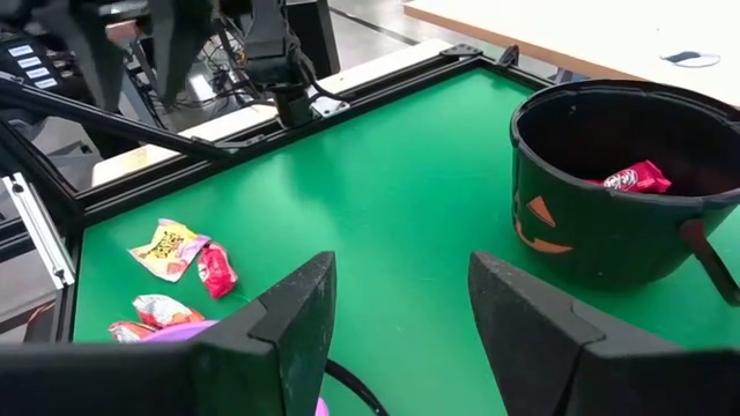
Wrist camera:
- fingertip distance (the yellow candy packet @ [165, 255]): 17.2 in
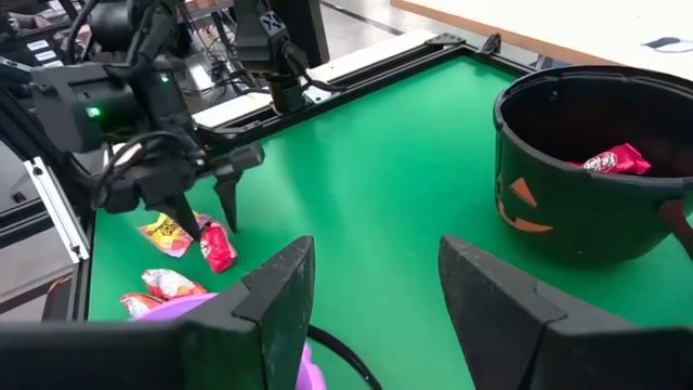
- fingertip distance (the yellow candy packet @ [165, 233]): 17.1 in
